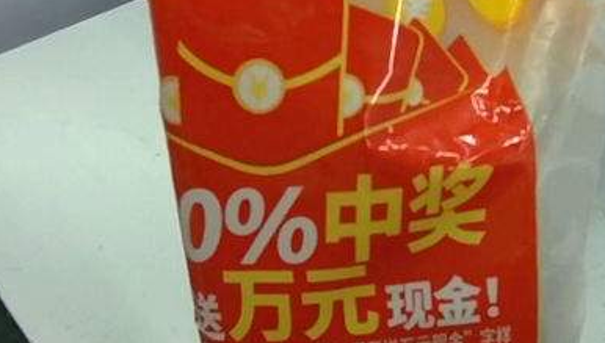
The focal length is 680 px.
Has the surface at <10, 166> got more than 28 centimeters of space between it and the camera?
Yep.
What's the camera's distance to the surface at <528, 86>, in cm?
6.6 centimeters.
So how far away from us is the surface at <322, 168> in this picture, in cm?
6.3 centimeters.
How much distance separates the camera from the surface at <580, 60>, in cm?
6.9 centimeters.
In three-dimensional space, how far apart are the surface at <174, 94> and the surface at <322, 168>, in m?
0.015 meters.
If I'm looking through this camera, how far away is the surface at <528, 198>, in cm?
6.4 centimeters.
